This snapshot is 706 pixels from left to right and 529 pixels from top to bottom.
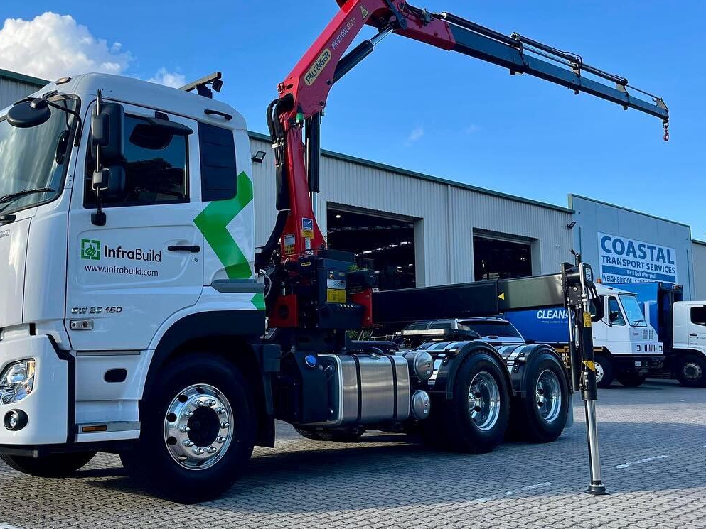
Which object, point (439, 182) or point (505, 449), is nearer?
point (505, 449)

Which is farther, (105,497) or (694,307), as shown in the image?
(694,307)

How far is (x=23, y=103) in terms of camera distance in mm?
5681

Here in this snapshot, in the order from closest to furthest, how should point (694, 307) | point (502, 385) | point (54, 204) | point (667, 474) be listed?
point (54, 204) < point (667, 474) < point (502, 385) < point (694, 307)

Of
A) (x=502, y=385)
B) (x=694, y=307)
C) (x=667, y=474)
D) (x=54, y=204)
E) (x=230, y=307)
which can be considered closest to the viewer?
(x=54, y=204)

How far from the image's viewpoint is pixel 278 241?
8562 millimetres

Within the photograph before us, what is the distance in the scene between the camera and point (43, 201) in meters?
5.44

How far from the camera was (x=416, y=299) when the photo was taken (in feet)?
33.8

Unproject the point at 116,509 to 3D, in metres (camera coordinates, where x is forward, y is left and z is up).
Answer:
(5.96, 1.84, -1.92)

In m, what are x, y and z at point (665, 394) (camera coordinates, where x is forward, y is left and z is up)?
(21.42, -8.32, -3.48)

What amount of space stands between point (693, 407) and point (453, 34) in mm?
9724

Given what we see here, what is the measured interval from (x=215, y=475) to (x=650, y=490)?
3843mm

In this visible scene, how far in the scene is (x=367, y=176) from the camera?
2475cm

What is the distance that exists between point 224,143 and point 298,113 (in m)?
2.34

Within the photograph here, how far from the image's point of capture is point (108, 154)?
5511mm

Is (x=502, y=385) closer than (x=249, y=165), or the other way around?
(x=249, y=165)

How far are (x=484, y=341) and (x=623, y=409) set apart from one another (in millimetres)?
7951

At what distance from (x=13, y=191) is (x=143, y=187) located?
97cm

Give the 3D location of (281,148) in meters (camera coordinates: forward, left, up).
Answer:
(8.84, 0.82, 1.34)

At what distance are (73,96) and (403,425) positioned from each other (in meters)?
5.16

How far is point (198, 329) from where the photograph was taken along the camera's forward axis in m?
6.14

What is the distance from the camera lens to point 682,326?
2406cm

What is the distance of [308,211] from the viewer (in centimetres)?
861
